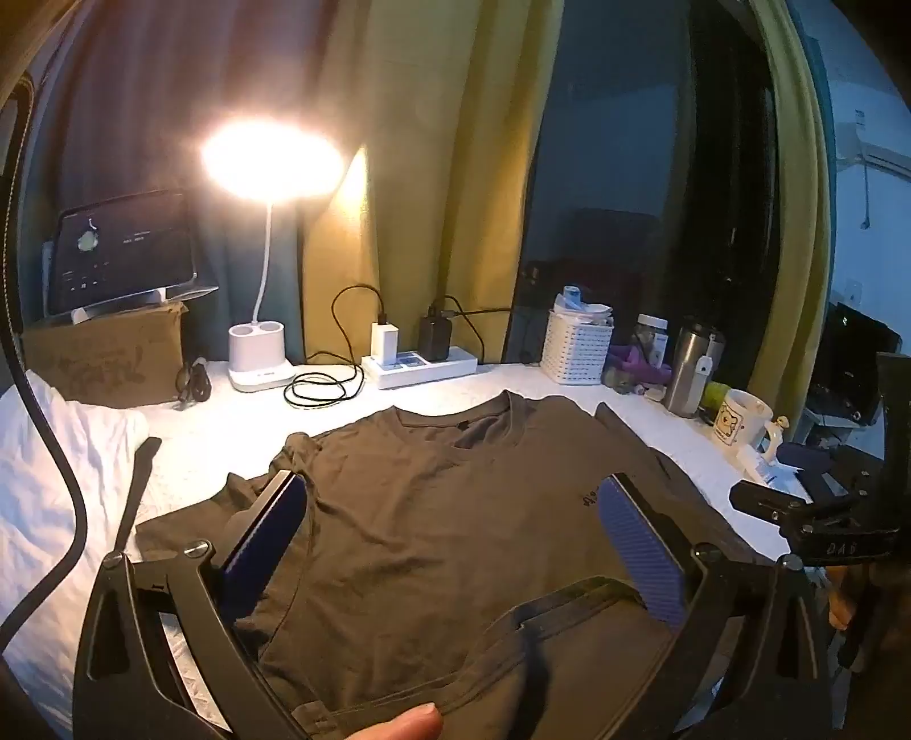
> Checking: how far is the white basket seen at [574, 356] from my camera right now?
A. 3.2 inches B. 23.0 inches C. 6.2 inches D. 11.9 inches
B.
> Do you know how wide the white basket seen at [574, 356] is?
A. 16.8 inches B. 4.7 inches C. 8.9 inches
B.
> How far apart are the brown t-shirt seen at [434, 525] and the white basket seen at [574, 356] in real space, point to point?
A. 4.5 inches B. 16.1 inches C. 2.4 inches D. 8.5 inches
B.
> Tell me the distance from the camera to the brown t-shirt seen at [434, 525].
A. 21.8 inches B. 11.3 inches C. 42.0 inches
B.
